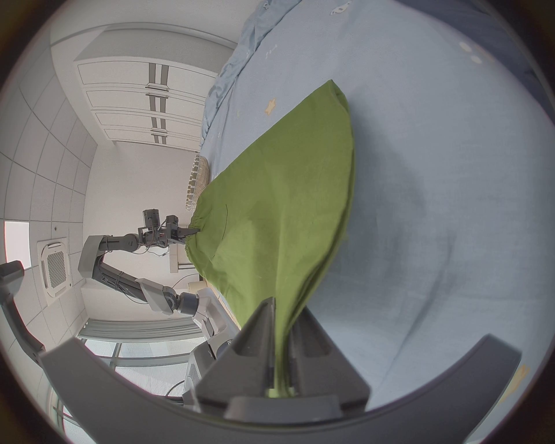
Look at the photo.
From the camera, how far is pixel column 168, row 196?
253 cm.

Pixel column 177, row 330 — depth?
Its depth is about 222 cm.

Pixel column 365, row 251 is how far from the camera?
Pixel column 365, row 251 sits about 10 cm away.

Quick one: depth of pixel column 227, row 145?
Maybe 43 cm.

Is pixel column 155, row 124 located more distant from the camera compared to pixel column 174, row 248?
no

Pixel column 161, row 150 is less than 100 cm from camera, true?
no

Estimate, in the real 3D scene, the distance from pixel column 174, row 248 to pixel column 161, row 150.
My estimate is 199 cm.

